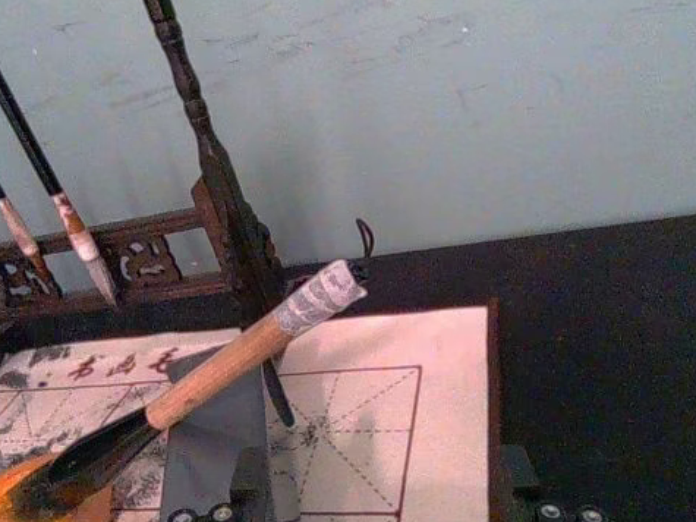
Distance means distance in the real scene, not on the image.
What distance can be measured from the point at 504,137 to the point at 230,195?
7.68 inches

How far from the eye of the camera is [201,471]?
0.710 ft

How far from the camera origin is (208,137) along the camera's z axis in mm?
321

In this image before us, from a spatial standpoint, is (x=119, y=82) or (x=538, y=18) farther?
(x=119, y=82)

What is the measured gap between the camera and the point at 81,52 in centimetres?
43.0

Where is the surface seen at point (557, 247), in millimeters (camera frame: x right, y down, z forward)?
(147, -10, 402)

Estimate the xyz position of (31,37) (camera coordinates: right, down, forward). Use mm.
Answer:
(-233, -165, 432)

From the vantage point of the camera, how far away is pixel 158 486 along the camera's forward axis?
30.1 cm

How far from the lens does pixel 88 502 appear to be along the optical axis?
28.2cm

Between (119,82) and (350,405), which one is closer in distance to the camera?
(350,405)

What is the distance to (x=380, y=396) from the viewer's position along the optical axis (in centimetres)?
31.8

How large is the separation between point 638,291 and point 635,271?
0.067 ft

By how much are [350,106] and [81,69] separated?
8.11 inches

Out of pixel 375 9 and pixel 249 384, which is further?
pixel 375 9

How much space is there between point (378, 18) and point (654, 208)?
23.2 cm

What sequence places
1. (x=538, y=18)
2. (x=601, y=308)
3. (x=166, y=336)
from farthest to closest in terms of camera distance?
(x=166, y=336) > (x=538, y=18) > (x=601, y=308)

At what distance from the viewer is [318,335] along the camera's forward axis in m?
0.384

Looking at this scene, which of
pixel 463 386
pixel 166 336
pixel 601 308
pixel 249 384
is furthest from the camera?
pixel 166 336

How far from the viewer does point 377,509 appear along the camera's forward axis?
0.839 ft

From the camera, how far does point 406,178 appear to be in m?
0.431

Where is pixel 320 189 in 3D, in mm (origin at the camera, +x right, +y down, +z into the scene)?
(-21, -55, 450)

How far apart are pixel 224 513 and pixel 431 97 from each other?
1.069ft

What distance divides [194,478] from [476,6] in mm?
316
